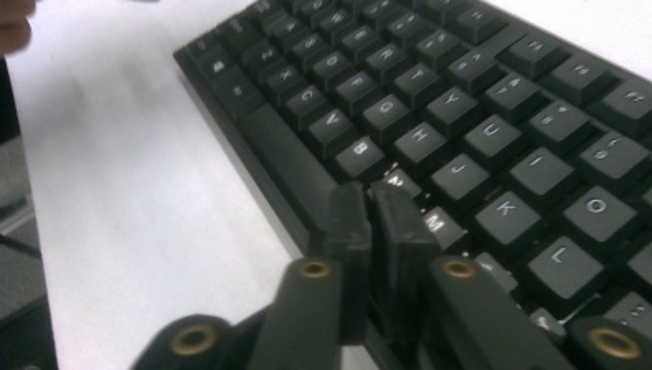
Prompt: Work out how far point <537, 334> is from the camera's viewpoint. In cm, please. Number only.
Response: 5.1

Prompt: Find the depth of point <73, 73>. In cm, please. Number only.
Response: 23.4

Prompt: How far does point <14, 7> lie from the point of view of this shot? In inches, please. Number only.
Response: 6.2

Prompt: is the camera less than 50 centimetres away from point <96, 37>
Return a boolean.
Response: True

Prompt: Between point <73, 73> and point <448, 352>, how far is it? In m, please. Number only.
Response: 0.272

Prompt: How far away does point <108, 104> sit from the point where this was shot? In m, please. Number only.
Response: 0.209

